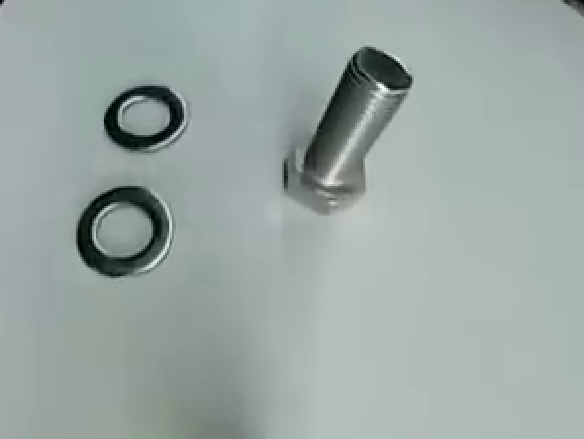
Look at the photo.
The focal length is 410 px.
Input: Is it the case that point (479, 169) is closer to the camera than the white table at pixel (385, 436)? (yes/no)
Output: no
Input: Point (85, 200) — depth? Use millimeters.
Output: 147 mm
Input: Please determine how far apart the white table at pixel (385, 436) and point (85, 200) are. Use millimeters.
Output: 145 mm
Input: Judging from the image, how far is point (479, 169) from point (155, 251)? Use millimeters.
Output: 164 mm
Input: Measure the straight-line distance from point (292, 247) to point (343, 332). Use millimeters.
Output: 37 mm
Input: Now find how far point (302, 87) is from point (89, 332). Use millimeters.
Output: 144 mm
Input: I'd like the distance from the camera to point (292, 247). Use millimeters.
Output: 157 mm
Input: How far is point (89, 332) from where the picture was taken? Use millimeters.
Output: 127 mm
